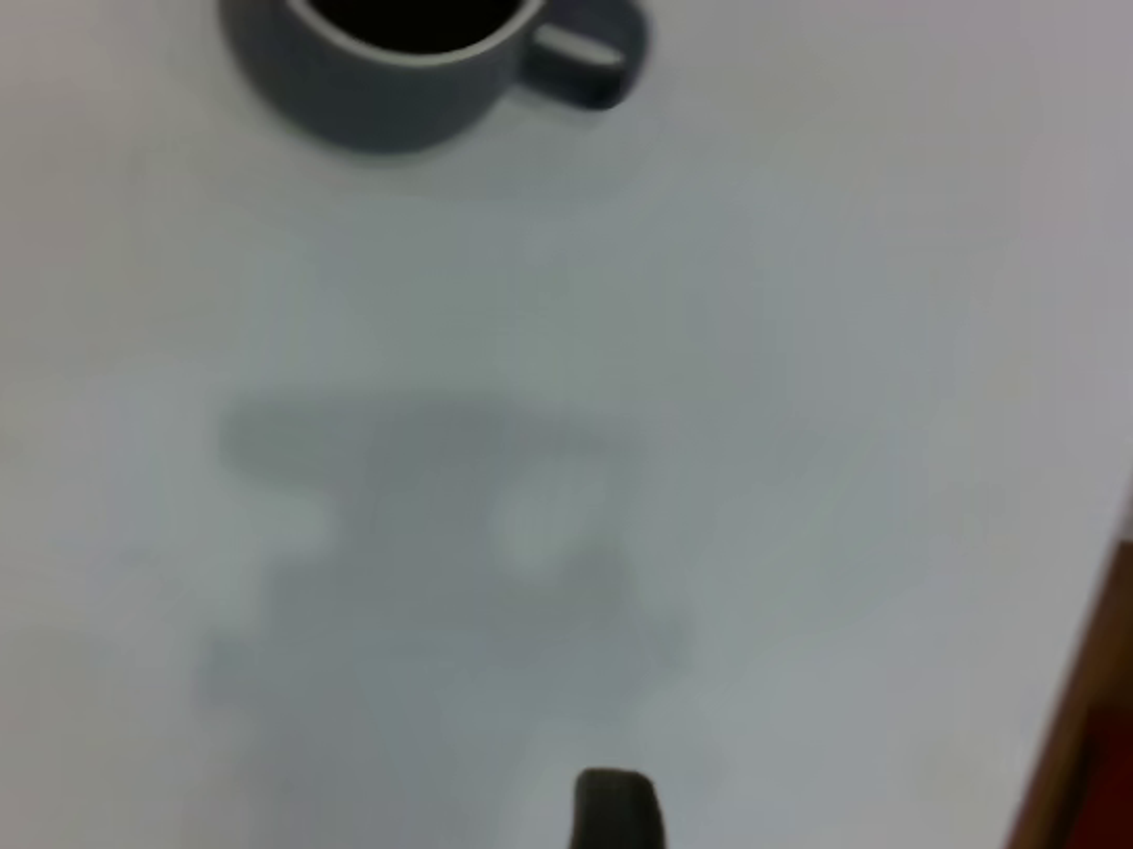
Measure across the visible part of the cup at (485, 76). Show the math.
Real span ≈ 12.7 cm
Edges: (247, 76), (637, 76)
Span in pixels = 637 - 247 = 390 px
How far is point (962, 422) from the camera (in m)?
0.463
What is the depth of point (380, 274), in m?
0.413
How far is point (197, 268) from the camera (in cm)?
40.0
